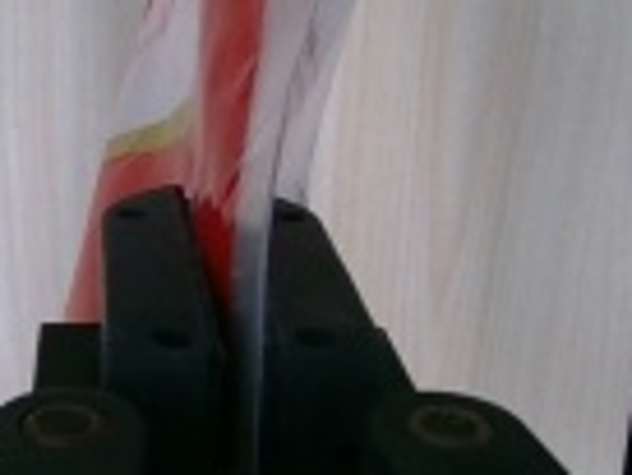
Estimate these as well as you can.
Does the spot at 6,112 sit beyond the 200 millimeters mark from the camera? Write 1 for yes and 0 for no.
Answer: 1
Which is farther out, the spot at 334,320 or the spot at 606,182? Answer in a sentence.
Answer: The spot at 606,182 is the more distant one.
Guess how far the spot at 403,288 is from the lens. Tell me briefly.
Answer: Around 363 millimeters.
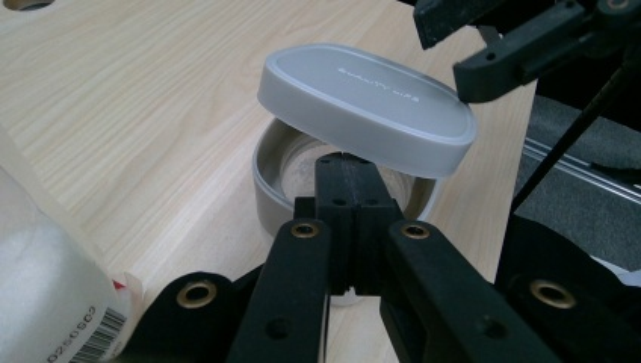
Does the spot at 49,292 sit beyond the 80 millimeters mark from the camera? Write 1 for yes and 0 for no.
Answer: 1
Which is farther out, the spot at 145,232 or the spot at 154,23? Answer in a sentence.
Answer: The spot at 154,23 is the more distant one.
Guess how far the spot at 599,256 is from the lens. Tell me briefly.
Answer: Around 946 millimeters.
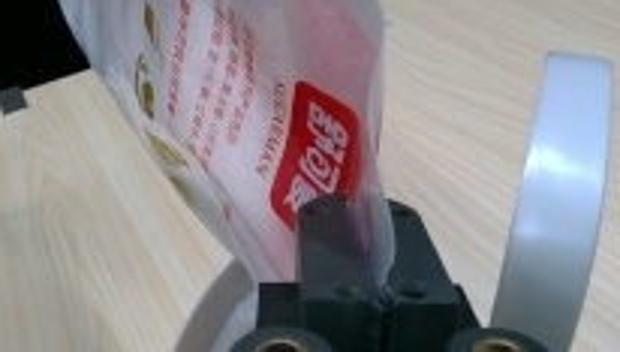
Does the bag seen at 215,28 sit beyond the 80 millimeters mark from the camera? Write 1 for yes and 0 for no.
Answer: 1
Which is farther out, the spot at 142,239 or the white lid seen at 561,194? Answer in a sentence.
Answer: The spot at 142,239 is the more distant one.
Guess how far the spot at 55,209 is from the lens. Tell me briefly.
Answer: Around 415 millimeters.
